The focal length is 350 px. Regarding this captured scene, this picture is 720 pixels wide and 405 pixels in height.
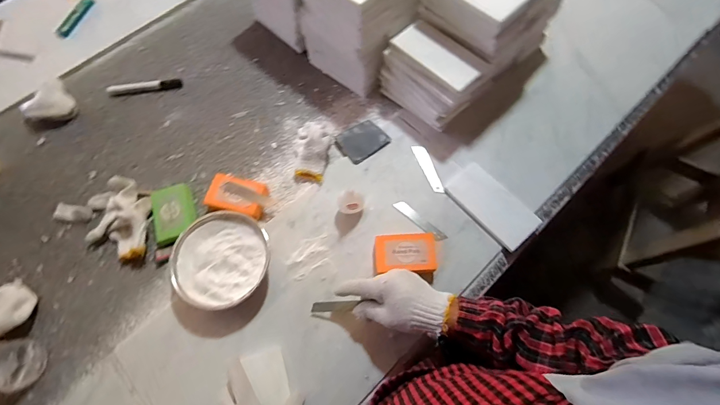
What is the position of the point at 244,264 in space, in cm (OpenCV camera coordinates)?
(-17.9, 9.6, 54.1)

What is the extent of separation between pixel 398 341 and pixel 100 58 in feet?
2.755

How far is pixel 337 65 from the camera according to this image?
0.692 meters

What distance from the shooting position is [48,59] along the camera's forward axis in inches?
30.37

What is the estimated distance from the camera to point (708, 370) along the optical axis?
0.205m

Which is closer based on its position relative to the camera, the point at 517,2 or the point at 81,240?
the point at 517,2

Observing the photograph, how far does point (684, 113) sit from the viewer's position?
1.238 meters

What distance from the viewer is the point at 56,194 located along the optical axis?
0.641m

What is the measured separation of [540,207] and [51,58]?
106.1 cm

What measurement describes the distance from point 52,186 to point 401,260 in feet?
2.143

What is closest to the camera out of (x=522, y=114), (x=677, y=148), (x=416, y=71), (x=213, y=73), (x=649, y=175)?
(x=416, y=71)

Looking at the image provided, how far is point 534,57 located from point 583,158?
0.246 metres

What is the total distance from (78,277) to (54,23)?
616mm

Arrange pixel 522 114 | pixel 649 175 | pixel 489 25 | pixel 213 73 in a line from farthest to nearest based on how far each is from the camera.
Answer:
pixel 649 175
pixel 213 73
pixel 522 114
pixel 489 25

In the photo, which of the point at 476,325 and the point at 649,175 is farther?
the point at 649,175

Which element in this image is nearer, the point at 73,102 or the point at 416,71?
the point at 416,71

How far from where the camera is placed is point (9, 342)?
0.520 meters

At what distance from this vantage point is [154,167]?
664mm

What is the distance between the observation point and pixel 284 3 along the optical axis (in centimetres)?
67.2

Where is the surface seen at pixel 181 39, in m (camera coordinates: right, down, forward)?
(-0.397, -0.363, 0.778)

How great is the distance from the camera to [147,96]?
71.9 centimetres

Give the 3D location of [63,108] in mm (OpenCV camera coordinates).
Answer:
(-592, -187, 697)

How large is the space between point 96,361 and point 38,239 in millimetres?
252
